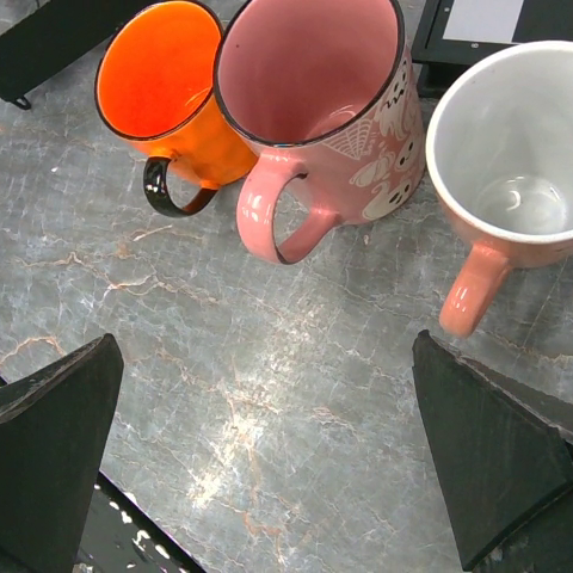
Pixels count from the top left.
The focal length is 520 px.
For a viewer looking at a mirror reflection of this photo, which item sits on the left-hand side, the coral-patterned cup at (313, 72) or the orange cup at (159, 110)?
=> the coral-patterned cup
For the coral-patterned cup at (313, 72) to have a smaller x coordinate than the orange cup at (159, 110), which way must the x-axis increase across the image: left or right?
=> left
